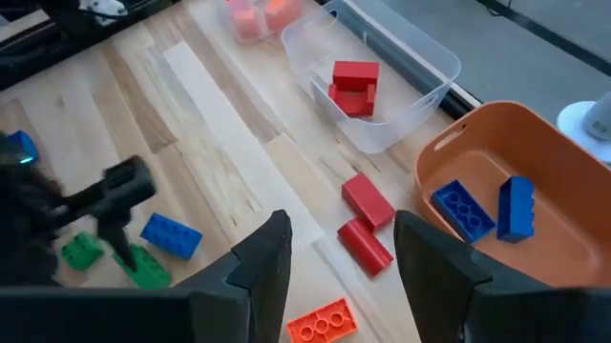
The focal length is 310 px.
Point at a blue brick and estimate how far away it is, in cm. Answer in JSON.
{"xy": [516, 201], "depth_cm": 31.8}
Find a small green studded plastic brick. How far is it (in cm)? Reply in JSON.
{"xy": [151, 276], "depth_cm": 32.9}
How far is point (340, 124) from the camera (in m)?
0.399
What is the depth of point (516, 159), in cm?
35.1
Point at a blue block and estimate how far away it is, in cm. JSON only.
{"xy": [461, 211], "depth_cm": 32.5}
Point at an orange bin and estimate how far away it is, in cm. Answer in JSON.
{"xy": [501, 143], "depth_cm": 35.5}
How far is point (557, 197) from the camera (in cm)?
33.2
